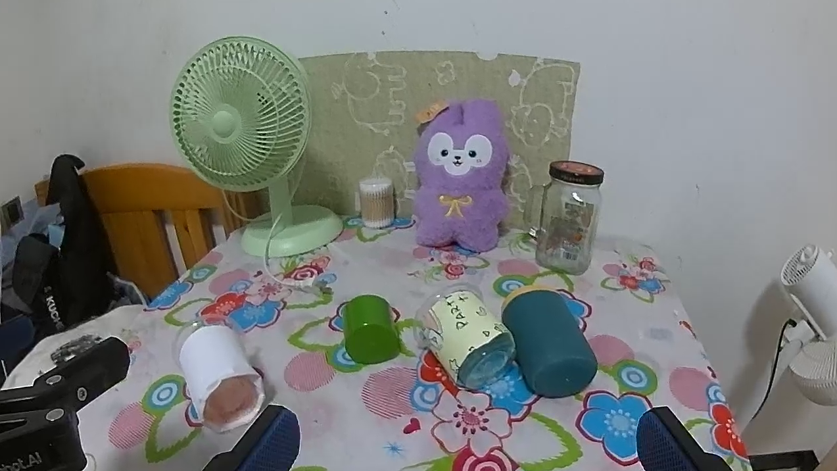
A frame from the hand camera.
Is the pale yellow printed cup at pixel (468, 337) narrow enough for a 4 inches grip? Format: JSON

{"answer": true}

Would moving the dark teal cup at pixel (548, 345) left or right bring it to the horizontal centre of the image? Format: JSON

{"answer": "left"}

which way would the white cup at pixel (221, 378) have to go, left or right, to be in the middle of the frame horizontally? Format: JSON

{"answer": "right"}

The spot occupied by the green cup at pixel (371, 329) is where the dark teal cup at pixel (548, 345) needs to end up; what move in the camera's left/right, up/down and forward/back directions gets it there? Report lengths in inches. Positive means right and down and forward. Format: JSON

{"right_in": -6.0, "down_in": -0.5, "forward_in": 0.8}

